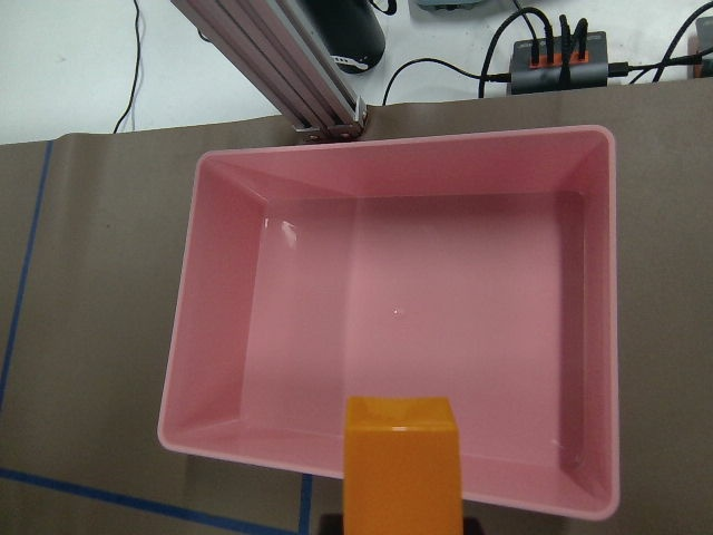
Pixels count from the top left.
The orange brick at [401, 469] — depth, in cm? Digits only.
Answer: 13.8
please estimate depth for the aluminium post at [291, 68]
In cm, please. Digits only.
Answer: 40.1
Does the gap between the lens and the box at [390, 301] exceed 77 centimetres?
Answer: No
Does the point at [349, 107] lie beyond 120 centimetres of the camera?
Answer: No
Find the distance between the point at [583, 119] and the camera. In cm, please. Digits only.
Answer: 44.0
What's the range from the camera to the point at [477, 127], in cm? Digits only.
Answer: 46.9
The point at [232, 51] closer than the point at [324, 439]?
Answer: Yes
